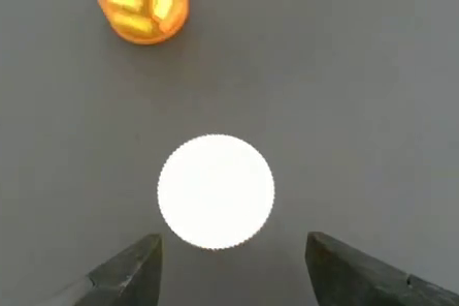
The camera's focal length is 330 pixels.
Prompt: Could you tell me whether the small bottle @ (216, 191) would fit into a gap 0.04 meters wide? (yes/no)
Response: yes

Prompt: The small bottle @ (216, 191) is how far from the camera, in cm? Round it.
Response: about 8 centimeters

